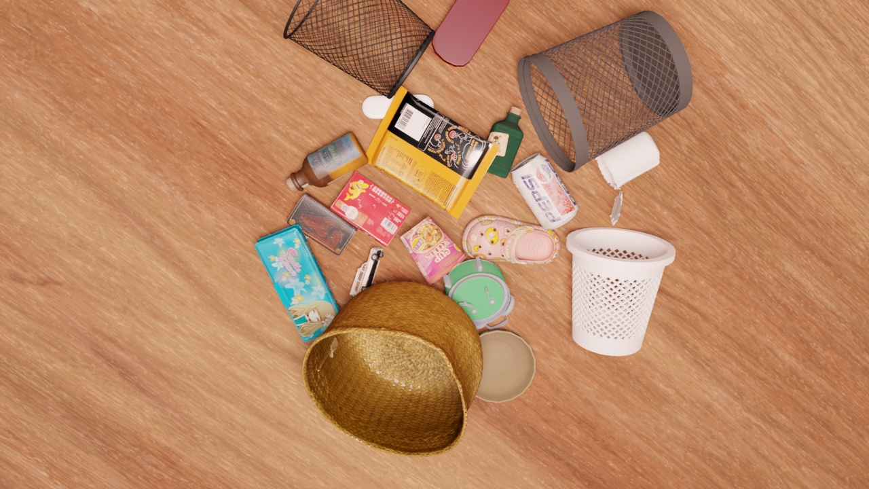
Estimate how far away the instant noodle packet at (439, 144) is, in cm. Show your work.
Opposite edges: (381, 121), (479, 183)
Physical span ≈ 21.9 cm
Span in the image = √((479 − 381)² + (183 − 121)²) = 116 px
Focal length ≈ 620 px
Distance = focal length × physical span ÷ span in the image = 620 × 21.9 ÷ 116 = 117.1 cm
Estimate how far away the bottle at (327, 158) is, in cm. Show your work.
Opposite edges: (288, 186), (361, 145)
Physical span ≈ 15.8 cm
Span in the image = √((361 − 288)² + (186 − 145)²) = 84 px
Distance = focal length × physical span ÷ span in the image = 620 × 15.8 ÷ 84 = 116.6 cm
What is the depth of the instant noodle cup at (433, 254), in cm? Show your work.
Opposite edges: (414, 226), (449, 272)
Physical span ≈ 11.2 cm
Span in the image = √((449 − 414)² + (272 − 226)²) = 58 px
Distance = focal length × physical span ÷ span in the image = 620 × 11.2 ÷ 58 = 119.7 cm
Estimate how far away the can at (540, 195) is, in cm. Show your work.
Opposite edges: (523, 160), (564, 224)
Physical span ≈ 14.6 cm
Span in the image = √((564 − 523)² + (224 − 160)²) = 76 px
Distance = focal length × physical span ÷ span in the image = 620 × 14.6 ÷ 76 = 119.1 cm
